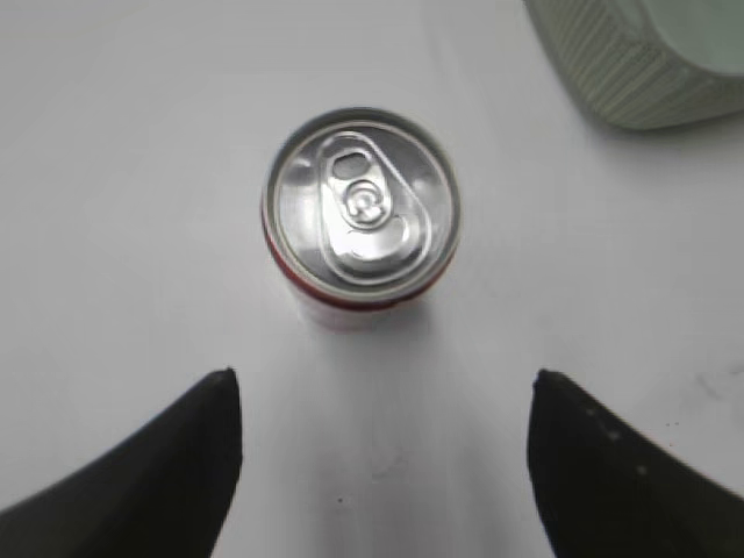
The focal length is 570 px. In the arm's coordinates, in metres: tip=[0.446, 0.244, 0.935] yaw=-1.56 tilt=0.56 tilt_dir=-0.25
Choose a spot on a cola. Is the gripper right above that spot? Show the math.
Cola: at (362, 212)
Going straight down, the gripper lands at: (320, 379)
Gap right in the image ≈ 0.002 m
Gap up in the image ≈ 0.056 m
Image right, in the arm's axes = (cos(yaw), sin(yaw)) = (cos(-1.56), sin(-1.56)) = (0.011, -1.000)
Image up, in the arm's axes = (-sin(yaw), cos(yaw)) = (1.000, 0.011)
Move = gap right × image right + gap up × image up = 0.002 × (0.011, -1.000) + 0.056 × (1.000, 0.011) = (0.056, -0.001) m
Target = tip + move = (0.446, 0.244) + (0.056, -0.001) = (0.502, 0.243) m
Distance to move = √(0.056² + (-0.001)²) = 0.056 m
Lined up (within 0.02 m)? 0.056 ≥ 0.02, so no
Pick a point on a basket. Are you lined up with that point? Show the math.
Basket: at (651, 64)
Going straight down, the gripper lands at: (320, 379)
Gap right in the image ≈ 0.158 m
Gap up in the image ≈ 0.157 m
Image right, in the arm's axes = (cos(yaw), sin(yaw)) = (cos(-1.56), sin(-1.56)) = (0.011, -1.000)
Image up, in the arm's axes = (-sin(yaw), cos(yaw)) = (1.000, 0.011)
Move = gap right × image right + gap up × image up = 0.158 × (0.011, -1.000) + 0.157 × (1.000, 0.011) = (0.159, -0.156) m
Target = tip + move = (0.446, 0.244) + (0.159, -0.156) = (0.605, 0.088) m
Distance to move = √(0.159² + (-0.156)²) = 0.223 m
Lined up (within 0.02 m)? 0.223 ≥ 0.02, so no
